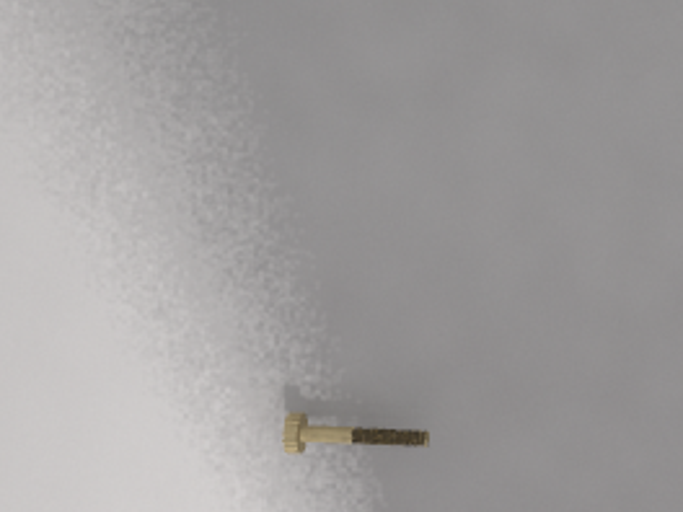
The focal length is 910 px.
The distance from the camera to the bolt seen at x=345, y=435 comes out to 207 millimeters.
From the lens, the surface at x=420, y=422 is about 208 millimeters away.
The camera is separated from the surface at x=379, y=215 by 189 millimeters.
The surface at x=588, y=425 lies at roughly 198 millimeters from the camera.
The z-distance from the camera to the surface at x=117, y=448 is 231 millimeters.
